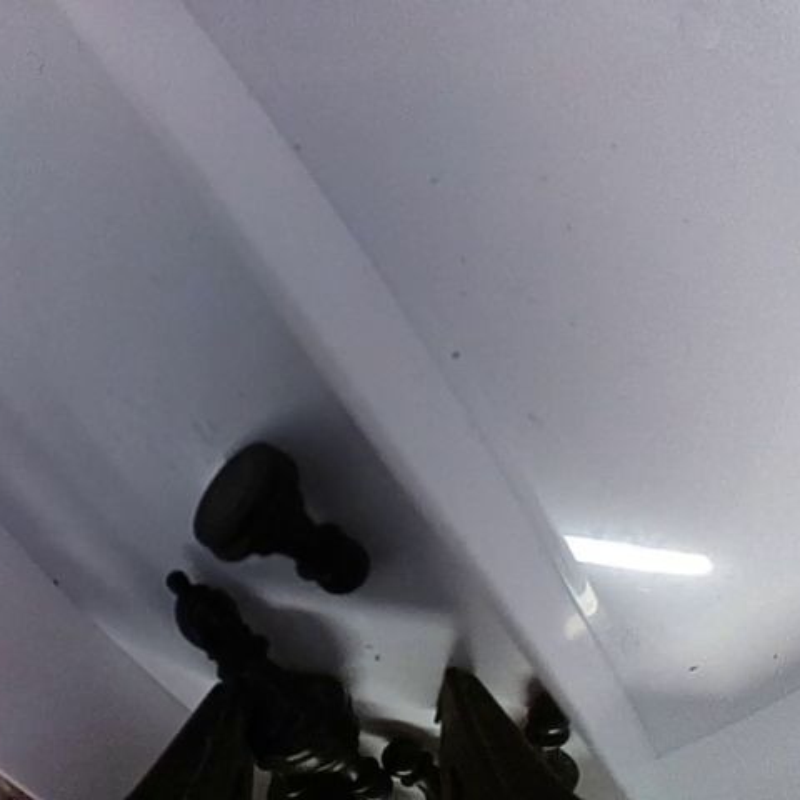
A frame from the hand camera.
gripper-frame up/down to the tiny black plastic chessman at (x=252, y=509): up by 4.7cm
distance from camera to the tiny black plastic chessman at (x=252, y=509): 6.9cm
lateral correction for the tiny black plastic chessman at (x=252, y=509): left by 1.2cm
